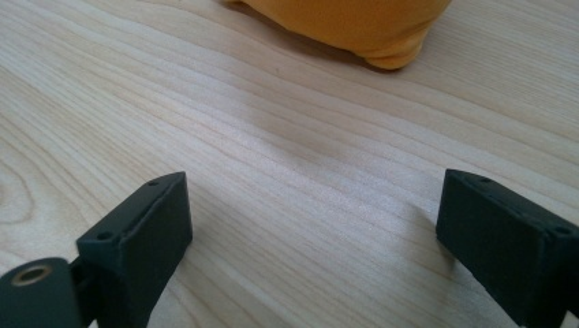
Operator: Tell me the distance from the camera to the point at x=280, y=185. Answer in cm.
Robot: 11.1
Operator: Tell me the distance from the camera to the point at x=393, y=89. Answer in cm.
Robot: 13.3
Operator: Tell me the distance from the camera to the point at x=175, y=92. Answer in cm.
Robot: 13.3
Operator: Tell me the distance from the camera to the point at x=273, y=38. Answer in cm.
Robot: 14.9
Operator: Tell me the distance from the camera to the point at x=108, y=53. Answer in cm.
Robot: 14.5
